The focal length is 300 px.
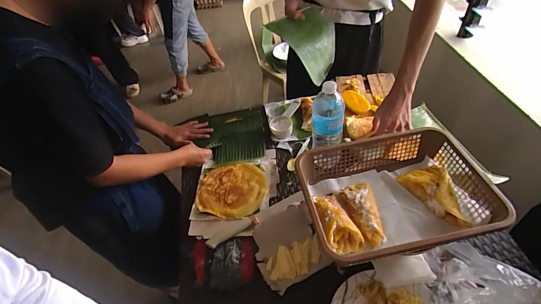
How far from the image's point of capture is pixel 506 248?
671 mm

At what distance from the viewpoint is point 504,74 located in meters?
1.62

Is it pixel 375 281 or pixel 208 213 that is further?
pixel 208 213

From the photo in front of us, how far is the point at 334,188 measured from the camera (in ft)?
2.33

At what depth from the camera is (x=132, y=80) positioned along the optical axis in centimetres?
257.6

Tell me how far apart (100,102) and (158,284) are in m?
0.61

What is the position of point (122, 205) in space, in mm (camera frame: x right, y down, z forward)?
(-351, 127, 718)

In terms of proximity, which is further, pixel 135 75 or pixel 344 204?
pixel 135 75

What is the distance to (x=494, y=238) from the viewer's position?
0.69 metres

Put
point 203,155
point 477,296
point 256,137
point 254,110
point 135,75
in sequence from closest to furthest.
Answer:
point 477,296, point 203,155, point 256,137, point 254,110, point 135,75

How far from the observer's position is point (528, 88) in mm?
1605

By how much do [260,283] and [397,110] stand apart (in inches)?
21.32

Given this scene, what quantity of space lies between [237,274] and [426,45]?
2.335ft

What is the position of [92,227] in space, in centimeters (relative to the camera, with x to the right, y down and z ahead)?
(-42.9, 18.2, 73.0)

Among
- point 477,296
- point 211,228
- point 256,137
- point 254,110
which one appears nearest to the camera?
point 477,296

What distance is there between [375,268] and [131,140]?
0.60m

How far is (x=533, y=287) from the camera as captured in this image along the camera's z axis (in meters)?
0.46

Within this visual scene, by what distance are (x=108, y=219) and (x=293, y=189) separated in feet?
1.52

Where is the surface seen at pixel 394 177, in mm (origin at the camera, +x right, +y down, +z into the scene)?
(293, 61, 717)

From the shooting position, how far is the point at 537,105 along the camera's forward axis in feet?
5.30

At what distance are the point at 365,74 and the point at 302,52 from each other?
32.2 cm

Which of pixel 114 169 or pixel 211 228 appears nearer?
pixel 114 169

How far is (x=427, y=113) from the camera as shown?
951 mm
